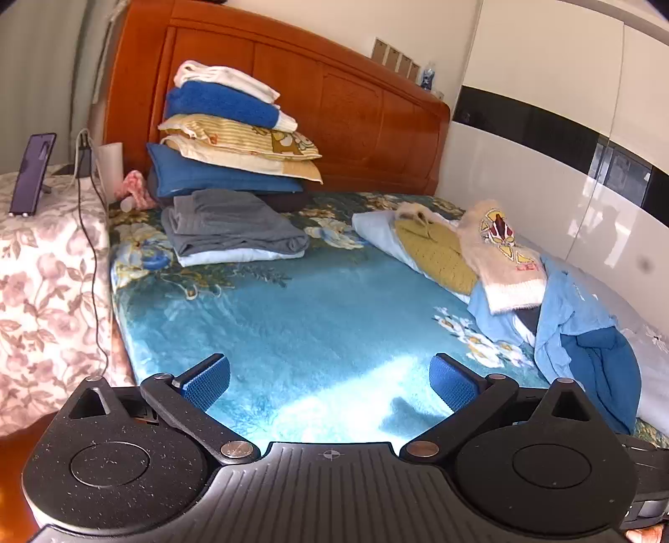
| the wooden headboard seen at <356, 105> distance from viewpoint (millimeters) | 1112 |
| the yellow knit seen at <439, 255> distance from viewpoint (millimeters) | 686 |
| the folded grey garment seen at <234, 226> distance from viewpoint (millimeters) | 543 |
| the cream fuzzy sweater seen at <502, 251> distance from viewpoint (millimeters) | 640 |
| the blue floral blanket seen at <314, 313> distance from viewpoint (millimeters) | 490 |
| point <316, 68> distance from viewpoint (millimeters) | 923 |
